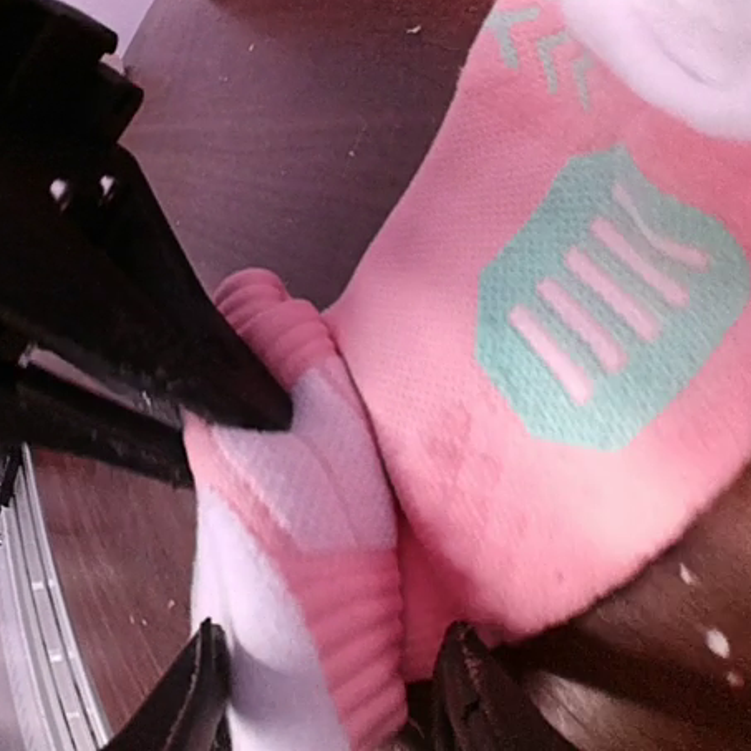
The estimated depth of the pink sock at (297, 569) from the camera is 8.5 cm.
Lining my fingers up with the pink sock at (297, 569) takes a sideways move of 0.6 cm to the left.
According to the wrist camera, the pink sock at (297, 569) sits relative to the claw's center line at 2.1 cm up.
